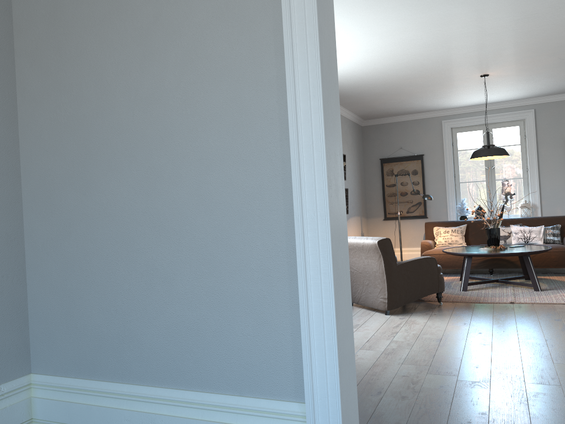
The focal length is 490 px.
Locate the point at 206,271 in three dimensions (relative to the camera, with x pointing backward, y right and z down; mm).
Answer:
(-2085, -326, 266)

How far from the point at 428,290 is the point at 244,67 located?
12.8 ft

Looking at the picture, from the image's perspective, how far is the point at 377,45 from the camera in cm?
494

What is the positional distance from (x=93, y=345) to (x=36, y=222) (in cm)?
69

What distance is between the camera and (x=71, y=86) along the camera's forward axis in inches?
93.7

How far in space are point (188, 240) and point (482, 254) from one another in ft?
15.2

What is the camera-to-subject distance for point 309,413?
186 centimetres

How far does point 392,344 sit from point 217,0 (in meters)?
2.95

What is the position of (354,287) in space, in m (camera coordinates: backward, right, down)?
(-5.50, 0.81, 0.89)

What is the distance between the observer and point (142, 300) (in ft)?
7.30

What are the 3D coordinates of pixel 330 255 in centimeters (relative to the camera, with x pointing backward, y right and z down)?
(-184, 18, 18)

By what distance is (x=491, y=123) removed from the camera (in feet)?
27.2

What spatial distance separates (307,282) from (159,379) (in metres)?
0.87

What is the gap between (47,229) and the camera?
96.9 inches

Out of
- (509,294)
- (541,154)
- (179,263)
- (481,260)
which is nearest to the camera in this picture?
(179,263)

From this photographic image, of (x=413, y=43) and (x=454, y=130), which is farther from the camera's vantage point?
(x=454, y=130)

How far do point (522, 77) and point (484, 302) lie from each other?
10.5ft

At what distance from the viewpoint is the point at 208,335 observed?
208cm

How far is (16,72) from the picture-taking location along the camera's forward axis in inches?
99.8

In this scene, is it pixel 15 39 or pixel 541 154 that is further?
pixel 541 154

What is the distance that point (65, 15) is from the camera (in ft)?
7.84

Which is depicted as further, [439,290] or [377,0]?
[439,290]

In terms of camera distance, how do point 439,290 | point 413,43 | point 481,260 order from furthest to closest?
point 481,260 → point 439,290 → point 413,43
